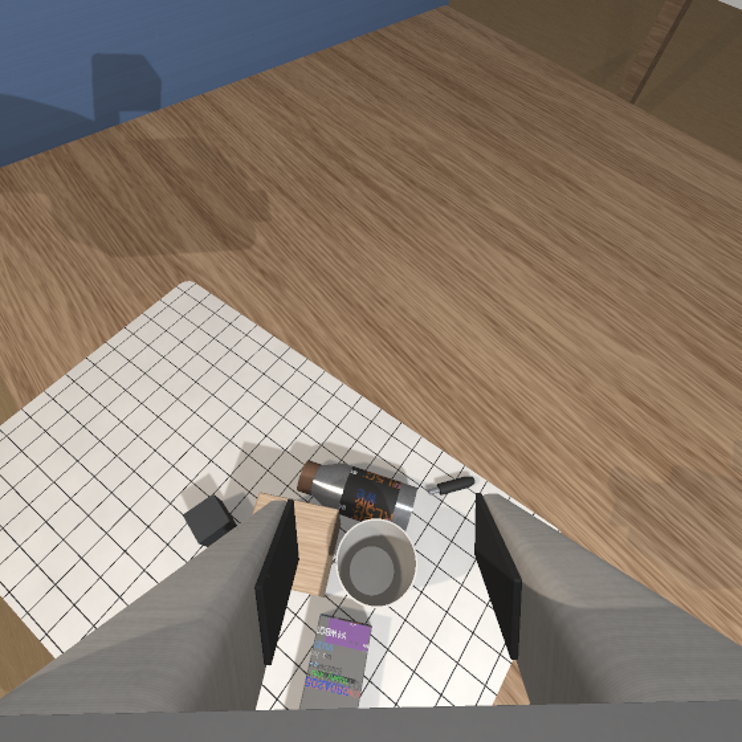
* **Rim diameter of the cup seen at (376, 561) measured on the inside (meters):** 0.06
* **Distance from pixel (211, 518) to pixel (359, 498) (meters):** 0.13
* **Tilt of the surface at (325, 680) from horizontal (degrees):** 0
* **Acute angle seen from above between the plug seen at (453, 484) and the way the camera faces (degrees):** 71
